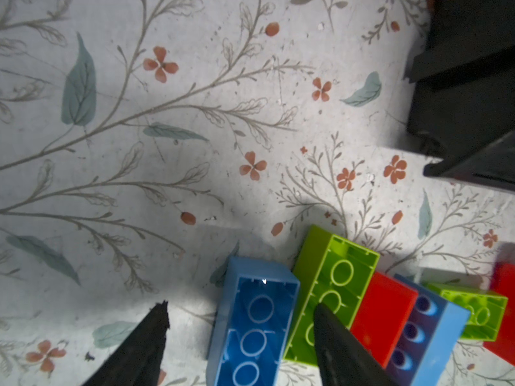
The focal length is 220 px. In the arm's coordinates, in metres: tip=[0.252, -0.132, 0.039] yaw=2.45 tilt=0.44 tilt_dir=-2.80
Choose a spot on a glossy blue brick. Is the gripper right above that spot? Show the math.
Glossy blue brick: at (254, 334)
Where the gripper would land: (235, 306)
Gap right in the image ≈ 0.009 m
Gap up in the image ≈ -0.014 m
Image right, in the arm's axes = (cos(yaw), sin(yaw)) = (cos(2.45), sin(2.45)) = (-0.770, 0.638)
Image up, in the arm's axes = (-sin(yaw), cos(yaw)) = (-0.638, -0.770)
Move = gap right * image right + gap up * image up = 0.009 * (-0.770, 0.638) + (-0.014) * (-0.638, -0.770) = (0.002, 0.017) m
New position = tip + move = (0.252, -0.132) + (0.002, 0.017) = (0.254, -0.115) m
Distance to move = sqrt(0.002^2 + 0.017^2) = 0.017 m
Lined up (within 0.02 m)? 0.017 < 0.02, so yes
